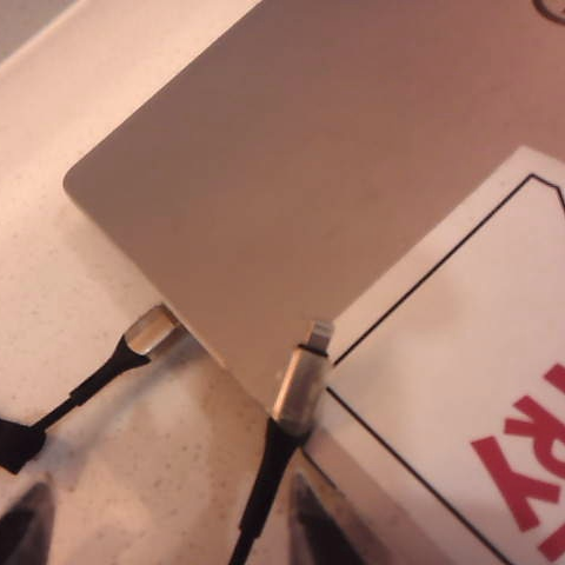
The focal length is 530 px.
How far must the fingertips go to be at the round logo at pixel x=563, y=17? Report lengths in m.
0.177
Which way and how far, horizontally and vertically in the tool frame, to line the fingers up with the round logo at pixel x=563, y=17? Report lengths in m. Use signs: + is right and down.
0.113, -0.072
